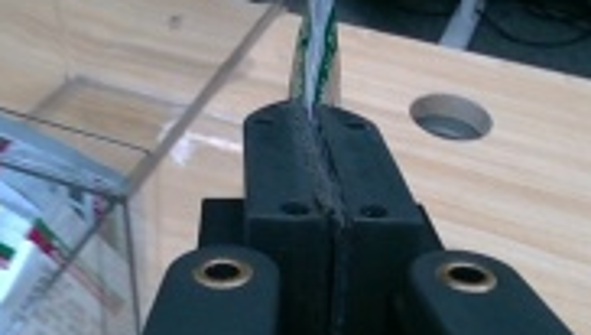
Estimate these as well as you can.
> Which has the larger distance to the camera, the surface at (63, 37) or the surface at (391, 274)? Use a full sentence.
Of the surface at (63, 37) and the surface at (391, 274), the camera is farther from the surface at (63, 37).
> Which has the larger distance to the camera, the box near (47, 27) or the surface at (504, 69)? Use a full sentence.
Of the box near (47, 27) and the surface at (504, 69), the camera is farther from the surface at (504, 69).
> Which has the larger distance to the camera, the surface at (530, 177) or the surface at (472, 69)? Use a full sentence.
Of the surface at (530, 177) and the surface at (472, 69), the camera is farther from the surface at (472, 69).
